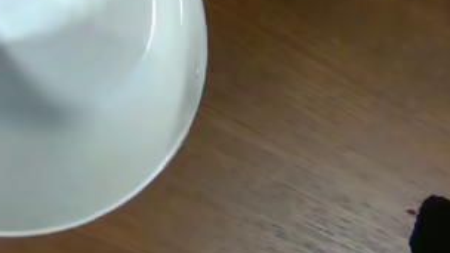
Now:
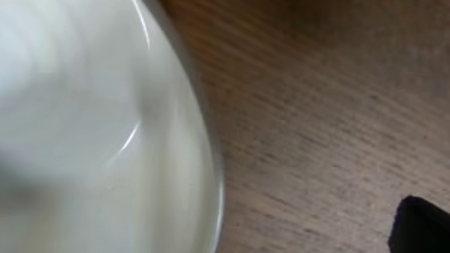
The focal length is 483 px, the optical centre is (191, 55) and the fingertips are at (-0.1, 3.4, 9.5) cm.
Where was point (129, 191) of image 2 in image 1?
[135, 109]
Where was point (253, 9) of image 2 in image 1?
out of view
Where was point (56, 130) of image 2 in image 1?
[83, 63]
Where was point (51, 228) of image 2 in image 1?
[73, 141]
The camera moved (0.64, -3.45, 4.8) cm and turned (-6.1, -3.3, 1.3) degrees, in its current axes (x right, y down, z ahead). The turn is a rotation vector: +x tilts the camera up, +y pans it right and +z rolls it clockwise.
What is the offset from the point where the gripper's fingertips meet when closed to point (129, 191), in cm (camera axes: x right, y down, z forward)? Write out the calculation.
Match in image 1: (135, 109)
Lens distortion: small
Corrected for the turn = (135, 109) rotated by (6.1, 3.3, -1.3) degrees = (164, 58)
Disparity in y = 58 - 191 = -133 px
Pixels from centre = 58 - 55 = 3 px
Depth = (focal length · move down - pixels from centre · move ahead) / disparity = (483 · (-3.45) - 3 · 4.8) / (-133) = (-1666.35 - 14.4) / (-133) = -1680.75 / (-133) = 12.6 cm
Right of the camera = (x - centre x) · depth / focal length = (129 - 191) · 12.6 / 483 = -1.6 cm
Down from the camera = (y - centre y) · depth / focal length = (191 - 55) · 12.6 / 483 = 3.5 cm
Offset = (right, down, depth) - fingertips = (-1.6, 3.5, 12.6) - (-0.1, 3.4, 9.5) = (-1.5, 0.1, 3.1) cm
Between the fingers? no
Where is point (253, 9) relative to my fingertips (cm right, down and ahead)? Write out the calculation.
Match in image 1: out of view, so can't triangulate
Estimated depth ≈ 11.1 cm
Right of the camera = (x - centre x) · depth / focal length = (253 - 191) · 11.1 / 483 = 1.4 cm
Down from the camera = (y - centre y) · depth / focal length = (9 - 55) · 11.1 / 483 = -1.1 cm
Offset = (right, down, depth) - fingertips = (1.4, -1.1, 11.1) - (-0.1, 3.4, 9.5) = (1.5, -4.5, 1.6) cm
Between the fingers? no
